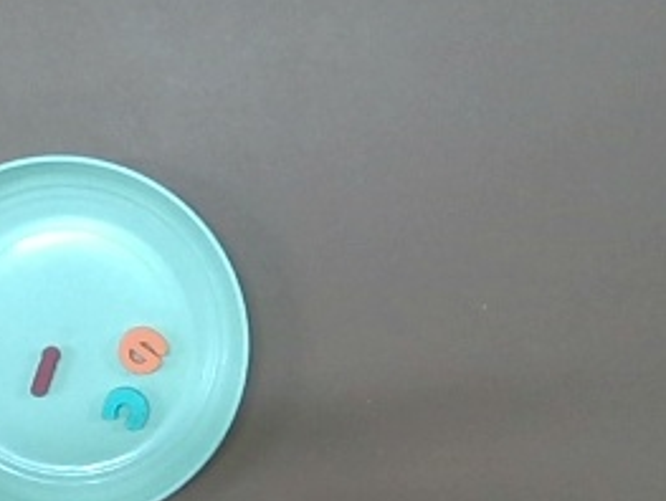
Q1. What is the distance between the camera and pixel column 92, row 92? [mm] A rough figure will do. Tell me briefly.
A1. Close to 522 mm.

Q2. How far is pixel column 165, row 107 from pixel column 46, row 363? [mm] A rough figure will do. Tell me briefly.
A2. About 152 mm apart.

Q3. how about pixel column 360, row 426, is it farther than 1000 mm from the camera
A3. no

Q4. Kindly provide the distance between pixel column 360, row 426 and pixel column 560, row 398. [mm] A rough figure will do. Tell me briefly.
A4. approx 112 mm

